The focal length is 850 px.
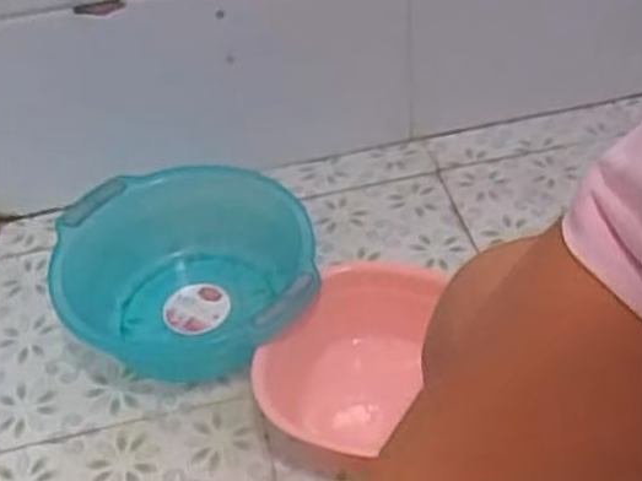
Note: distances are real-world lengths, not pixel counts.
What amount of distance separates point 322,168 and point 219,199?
0.690 ft

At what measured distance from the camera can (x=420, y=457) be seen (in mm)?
277

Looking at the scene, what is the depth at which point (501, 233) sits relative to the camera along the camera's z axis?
3.721 feet

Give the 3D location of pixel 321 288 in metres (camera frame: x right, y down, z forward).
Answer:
(0.000, 0.053, 0.934)

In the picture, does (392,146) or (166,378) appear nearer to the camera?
(166,378)

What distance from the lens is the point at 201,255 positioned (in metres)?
1.141

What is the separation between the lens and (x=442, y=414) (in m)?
0.281

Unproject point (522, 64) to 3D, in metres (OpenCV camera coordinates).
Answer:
(0.293, -0.256, 1.229)

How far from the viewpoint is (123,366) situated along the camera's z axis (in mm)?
996

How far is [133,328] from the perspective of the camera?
1.056 m

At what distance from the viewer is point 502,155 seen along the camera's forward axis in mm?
1213

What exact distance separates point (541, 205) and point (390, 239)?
212 mm

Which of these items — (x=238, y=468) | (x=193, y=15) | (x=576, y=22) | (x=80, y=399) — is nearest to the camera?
(x=238, y=468)

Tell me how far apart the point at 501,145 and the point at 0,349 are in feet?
2.400

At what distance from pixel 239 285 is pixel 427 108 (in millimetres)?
391

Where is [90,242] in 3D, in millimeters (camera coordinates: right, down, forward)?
(-287, 2, 1074)

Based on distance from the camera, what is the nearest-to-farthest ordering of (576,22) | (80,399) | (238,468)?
(238,468)
(80,399)
(576,22)

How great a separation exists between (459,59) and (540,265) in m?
0.930

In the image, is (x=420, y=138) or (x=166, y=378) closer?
(x=166, y=378)

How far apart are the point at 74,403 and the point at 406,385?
382 mm

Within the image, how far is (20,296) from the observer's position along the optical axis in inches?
45.15

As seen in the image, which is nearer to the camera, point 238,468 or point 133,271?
point 238,468

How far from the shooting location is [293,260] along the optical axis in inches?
41.57
